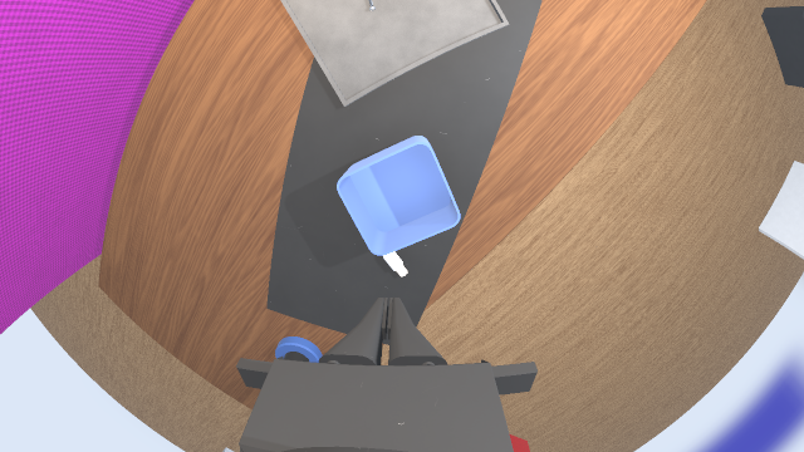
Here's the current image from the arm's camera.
fingertip distance (the plug at 396,263): 0.279 meters
the surface at 249,47 horizontal side vs hand: left
the surface at 565,103 horizontal side vs hand: right
forward reach from fingertips to the bin at 398,196: 0.264 meters
hand lateral shift for the surface at 258,146: left: 0.196 meters
